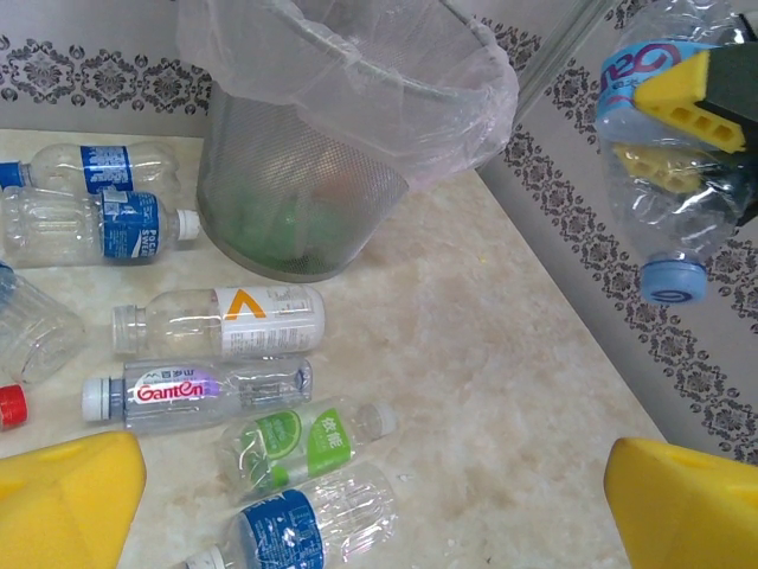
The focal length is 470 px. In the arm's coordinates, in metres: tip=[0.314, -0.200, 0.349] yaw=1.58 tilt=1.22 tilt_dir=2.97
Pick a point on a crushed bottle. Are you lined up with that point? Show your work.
Crushed bottle: at (663, 225)
Where the gripper would land, going straight down: below the image
Offset right in the image ≈ 0.177 m
Offset up in the image ≈ 0.159 m
Image right, in the arm's axes = (cos(yaw), sin(yaw)) = (cos(1.58), sin(1.58)) = (-0.009, 1.000)
Image up, in the arm's axes = (-sin(yaw), cos(yaw)) = (-1.000, -0.009)
Move = offset right * image right + offset up * image up = 0.177 * (-0.009, 1.000) + 0.159 * (-1.000, -0.009) = (-0.161, 0.176) m
Target = tip + move = (0.314, -0.200) + (-0.161, 0.176) = (0.153, -0.024) m
Length of the move = sqrt((-0.161)^2 + 0.176^2) = 0.239 m
Lined up (within 0.02 m)? 0.239 >= 0.02, so no
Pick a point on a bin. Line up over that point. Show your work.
Bin: at (284, 202)
Where the gripper would land, going straight down: below the image
Offset right in the image ≈ 0.006 m
Offset up in the image ≈ 0.314 m
Image right, in the arm's axes = (cos(yaw), sin(yaw)) = (cos(1.58), sin(1.58)) = (-0.009, 1.000)
Image up, in the arm's axes = (-sin(yaw), cos(yaw)) = (-1.000, -0.009)
Move = offset right * image right + offset up * image up = 0.006 * (-0.009, 1.000) + 0.314 * (-1.000, -0.009) = (-0.314, 0.003) m
Target = tip + move = (0.314, -0.200) + (-0.314, 0.003) = (0.000, -0.197) m
Length of the move = sqrt((-0.314)^2 + 0.003^2) = 0.314 m
Lined up already (within 0.02 m)? 0.314 >= 0.02, so no
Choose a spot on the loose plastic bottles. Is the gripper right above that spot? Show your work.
Loose plastic bottles: at (196, 391)
Where the gripper would land, going straight down: below the image
Offset right in the image ≈ -0.021 m
Offset up in the image ≈ 0.144 m
Image right, in the arm's axes = (cos(yaw), sin(yaw)) = (cos(1.58), sin(1.58)) = (-0.009, 1.000)
Image up, in the arm's axes = (-sin(yaw), cos(yaw)) = (-1.000, -0.009)
Move = offset right * image right + offset up * image up = -0.021 * (-0.009, 1.000) + 0.144 * (-1.000, -0.009) = (-0.144, -0.022) m
Target = tip + move = (0.314, -0.200) + (-0.144, -0.022) = (0.170, -0.222) m
Length of the move = sqrt((-0.144)^2 + (-0.022)^2) = 0.146 m
Lined up (within 0.02 m)? 0.146 >= 0.02, so no
